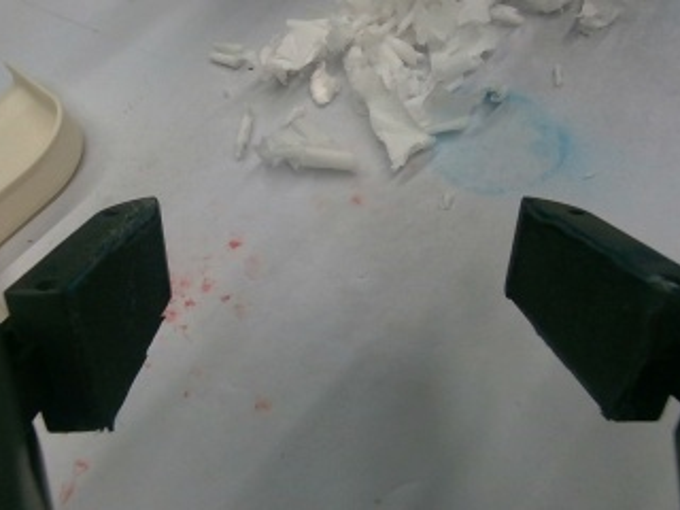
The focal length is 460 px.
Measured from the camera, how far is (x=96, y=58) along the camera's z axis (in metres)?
0.248

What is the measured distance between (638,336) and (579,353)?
0.047 feet

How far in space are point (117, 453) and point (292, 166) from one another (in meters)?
0.113

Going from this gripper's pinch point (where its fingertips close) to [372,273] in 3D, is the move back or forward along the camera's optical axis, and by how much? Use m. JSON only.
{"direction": "forward", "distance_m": 0.039}

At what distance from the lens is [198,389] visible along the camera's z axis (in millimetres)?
137

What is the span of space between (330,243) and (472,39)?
0.109 meters

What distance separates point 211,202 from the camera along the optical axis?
0.175 metres

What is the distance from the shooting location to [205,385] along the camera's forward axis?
13.8 cm

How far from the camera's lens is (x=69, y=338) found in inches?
2.68

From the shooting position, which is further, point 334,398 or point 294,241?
point 294,241

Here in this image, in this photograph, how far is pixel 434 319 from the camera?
0.136 meters

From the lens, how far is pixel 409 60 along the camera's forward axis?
0.193m

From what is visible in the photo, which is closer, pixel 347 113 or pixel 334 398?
pixel 334 398

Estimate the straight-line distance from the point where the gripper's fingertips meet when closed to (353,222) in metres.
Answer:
0.051

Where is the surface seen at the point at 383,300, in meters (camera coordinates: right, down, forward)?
(0.013, 0.014, 0.142)

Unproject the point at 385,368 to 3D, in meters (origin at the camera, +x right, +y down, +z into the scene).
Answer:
(0.013, 0.032, 0.131)

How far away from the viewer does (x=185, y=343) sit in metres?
0.146

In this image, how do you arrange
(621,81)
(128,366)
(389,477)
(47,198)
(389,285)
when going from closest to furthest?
(128,366)
(389,477)
(389,285)
(621,81)
(47,198)

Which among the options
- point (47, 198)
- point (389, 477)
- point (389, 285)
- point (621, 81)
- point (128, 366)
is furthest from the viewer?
point (47, 198)

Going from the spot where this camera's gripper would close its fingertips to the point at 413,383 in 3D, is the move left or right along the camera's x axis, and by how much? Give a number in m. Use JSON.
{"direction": "right", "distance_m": 0.021}

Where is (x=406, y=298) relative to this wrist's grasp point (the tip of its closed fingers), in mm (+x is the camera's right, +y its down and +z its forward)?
(21, 18, 33)

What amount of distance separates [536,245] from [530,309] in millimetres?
14

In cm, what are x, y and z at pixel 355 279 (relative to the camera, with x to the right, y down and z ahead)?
(0.5, 0.8, 14.7)

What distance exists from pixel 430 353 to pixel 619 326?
0.060 metres

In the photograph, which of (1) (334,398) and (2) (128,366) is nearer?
(2) (128,366)

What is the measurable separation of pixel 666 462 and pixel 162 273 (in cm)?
12.2

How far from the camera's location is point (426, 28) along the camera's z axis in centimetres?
19.8
